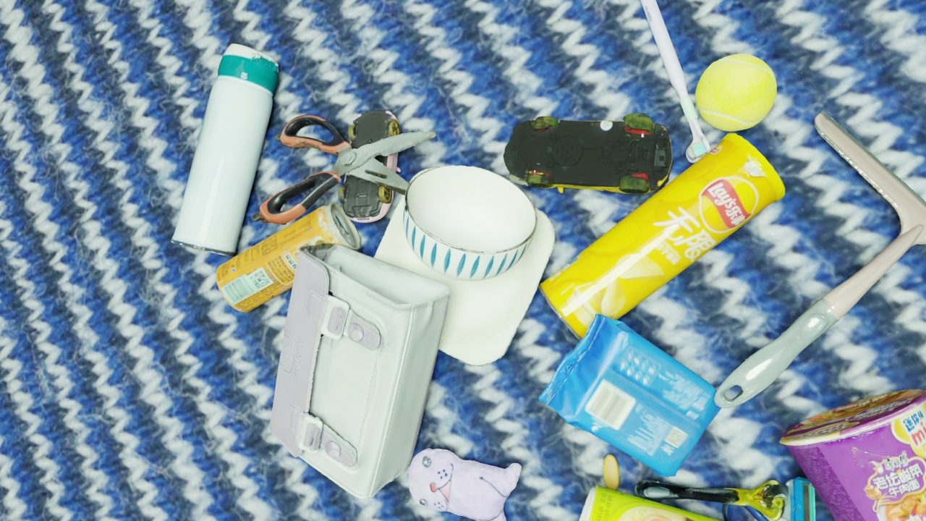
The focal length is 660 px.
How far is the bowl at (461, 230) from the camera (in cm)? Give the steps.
Edge pixels: (402, 222), (536, 222)
Real span across the line of sight ≈ 11.8 cm
Apparent span = 536 - 402 = 134 px
Distance from the camera = focal length × real span / apparent span = 660 × 11.8 / 134 = 58.1 cm
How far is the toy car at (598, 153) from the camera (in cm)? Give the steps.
Edge pixels: (503, 154), (672, 154)
Real span across the line of sight ≈ 15.8 cm
Apparent span = 672 - 503 = 169 px
Distance from the camera = focal length × real span / apparent span = 660 × 15.8 / 169 = 61.7 cm
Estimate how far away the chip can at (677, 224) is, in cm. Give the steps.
Edge pixels: (562, 319), (765, 157)
Real span across the line of sight ≈ 22.9 cm
Apparent span = √((765 - 562)² + (319 - 157)²) = 260 px
Distance from the camera = focal length × real span / apparent span = 660 × 22.9 / 260 = 58.1 cm
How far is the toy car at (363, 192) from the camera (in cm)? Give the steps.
Edge pixels: (380, 109), (363, 222)
Real span across the line of sight ≈ 11.8 cm
Apparent span = √((380 - 363)² + (222 - 109)²) = 114 px
Distance from the camera = focal length × real span / apparent span = 660 × 11.8 / 114 = 68.3 cm
